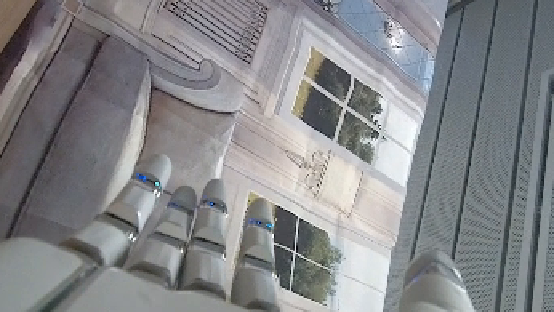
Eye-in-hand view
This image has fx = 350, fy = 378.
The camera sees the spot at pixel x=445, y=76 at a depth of 204.7cm.
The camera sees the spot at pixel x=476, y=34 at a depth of 204.3cm.
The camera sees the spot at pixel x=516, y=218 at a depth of 138.2cm.
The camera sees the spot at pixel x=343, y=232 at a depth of 79.6cm.
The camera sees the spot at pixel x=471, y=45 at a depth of 202.4cm.
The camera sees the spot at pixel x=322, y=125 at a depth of 81.5cm.
